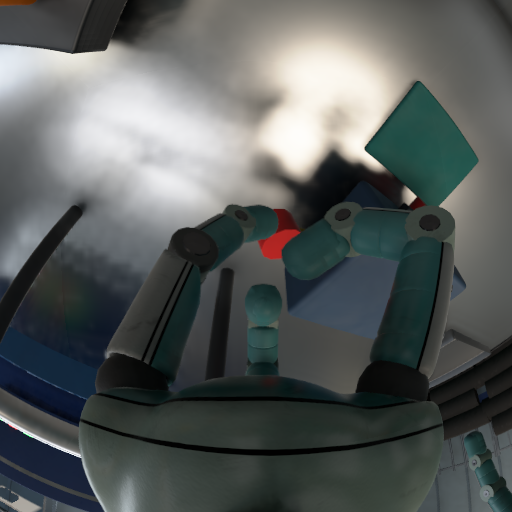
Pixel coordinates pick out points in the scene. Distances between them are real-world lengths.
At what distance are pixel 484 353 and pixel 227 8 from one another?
4.315 feet

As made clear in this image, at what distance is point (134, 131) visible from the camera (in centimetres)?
21.4

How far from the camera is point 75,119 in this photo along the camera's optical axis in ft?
0.638

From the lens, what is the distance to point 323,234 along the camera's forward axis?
0.291 feet

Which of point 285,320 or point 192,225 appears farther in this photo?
point 285,320

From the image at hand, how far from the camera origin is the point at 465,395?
96.12 inches

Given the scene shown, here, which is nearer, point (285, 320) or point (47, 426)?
point (47, 426)

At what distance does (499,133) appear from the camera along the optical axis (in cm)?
17.7

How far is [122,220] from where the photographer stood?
293mm

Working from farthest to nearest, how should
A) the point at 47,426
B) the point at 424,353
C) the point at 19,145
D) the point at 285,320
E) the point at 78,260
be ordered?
the point at 285,320, the point at 78,260, the point at 19,145, the point at 47,426, the point at 424,353

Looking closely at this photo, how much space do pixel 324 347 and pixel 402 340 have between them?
1.745 ft

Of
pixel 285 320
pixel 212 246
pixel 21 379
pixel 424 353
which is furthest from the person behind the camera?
pixel 21 379

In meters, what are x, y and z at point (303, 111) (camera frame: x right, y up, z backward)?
(0.045, 0.136, -0.203)

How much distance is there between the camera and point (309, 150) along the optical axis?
9.08 inches

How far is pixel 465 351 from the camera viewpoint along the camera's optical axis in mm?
649

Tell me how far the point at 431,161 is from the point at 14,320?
1.207 metres

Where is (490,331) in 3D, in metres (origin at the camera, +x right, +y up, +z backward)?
(0.824, -0.265, -0.563)

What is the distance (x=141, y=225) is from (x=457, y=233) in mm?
460

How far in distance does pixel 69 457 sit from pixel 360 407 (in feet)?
4.538

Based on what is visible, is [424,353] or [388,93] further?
[388,93]

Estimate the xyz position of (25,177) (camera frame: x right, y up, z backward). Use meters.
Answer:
(-0.333, 0.113, -0.235)

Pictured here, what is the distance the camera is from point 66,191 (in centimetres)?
25.8

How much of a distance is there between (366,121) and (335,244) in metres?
0.191
